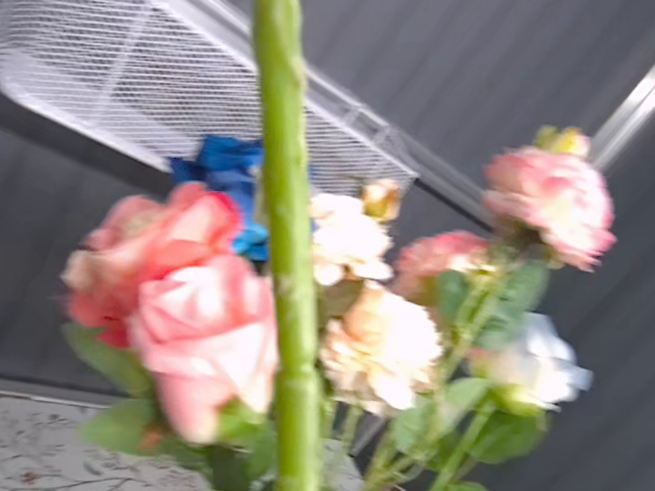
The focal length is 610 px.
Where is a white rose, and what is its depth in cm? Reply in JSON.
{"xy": [539, 376], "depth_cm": 38.3}
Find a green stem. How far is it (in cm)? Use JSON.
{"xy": [299, 398], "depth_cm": 7.6}
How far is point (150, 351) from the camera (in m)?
0.200
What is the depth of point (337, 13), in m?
0.610
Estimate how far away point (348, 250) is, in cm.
31.6
